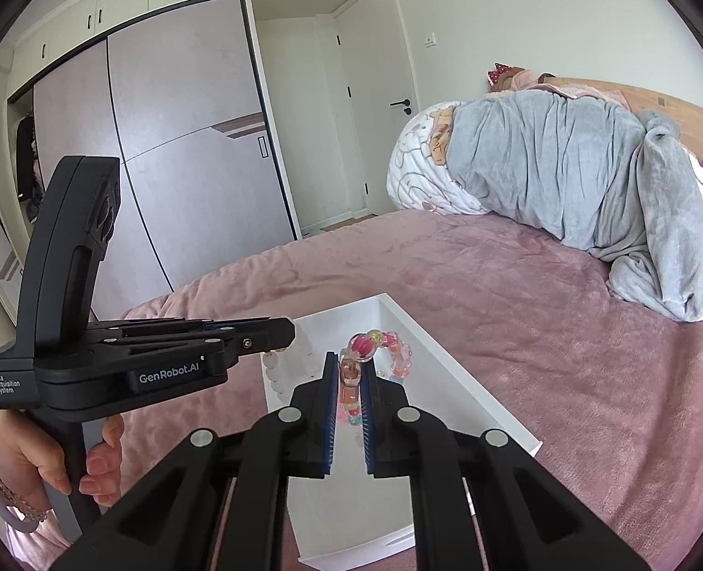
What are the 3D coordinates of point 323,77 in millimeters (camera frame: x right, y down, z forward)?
(-246, -1837, 2006)

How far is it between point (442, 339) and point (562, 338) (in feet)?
0.649

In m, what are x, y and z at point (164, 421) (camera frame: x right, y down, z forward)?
(-0.284, 0.206, 0.326)

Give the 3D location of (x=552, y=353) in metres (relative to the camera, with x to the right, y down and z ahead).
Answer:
(0.290, 0.098, 0.327)

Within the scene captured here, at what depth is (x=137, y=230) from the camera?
1354 mm

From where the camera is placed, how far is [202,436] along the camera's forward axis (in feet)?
0.213

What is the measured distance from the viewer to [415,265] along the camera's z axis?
0.611m

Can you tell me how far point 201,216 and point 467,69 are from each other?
1.771 metres

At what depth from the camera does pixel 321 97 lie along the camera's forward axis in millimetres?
2089

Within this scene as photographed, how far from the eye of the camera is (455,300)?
49.8cm

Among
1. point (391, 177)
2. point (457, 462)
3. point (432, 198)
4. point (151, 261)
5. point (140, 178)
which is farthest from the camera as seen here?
point (151, 261)

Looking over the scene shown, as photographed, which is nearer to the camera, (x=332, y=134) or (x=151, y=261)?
(x=151, y=261)

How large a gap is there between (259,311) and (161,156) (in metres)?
1.435

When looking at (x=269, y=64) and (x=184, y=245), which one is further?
(x=269, y=64)

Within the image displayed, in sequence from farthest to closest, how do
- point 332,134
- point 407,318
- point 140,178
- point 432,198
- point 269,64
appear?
point 332,134 > point 269,64 > point 140,178 > point 432,198 > point 407,318

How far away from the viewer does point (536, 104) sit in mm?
541

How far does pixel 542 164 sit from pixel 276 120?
6.841 feet

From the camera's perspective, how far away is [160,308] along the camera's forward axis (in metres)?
0.574

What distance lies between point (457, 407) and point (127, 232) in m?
1.878

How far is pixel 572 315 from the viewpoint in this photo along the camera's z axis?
378mm

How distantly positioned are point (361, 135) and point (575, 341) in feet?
8.014

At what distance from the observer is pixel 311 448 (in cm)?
7.2

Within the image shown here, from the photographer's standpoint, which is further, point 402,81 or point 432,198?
point 402,81
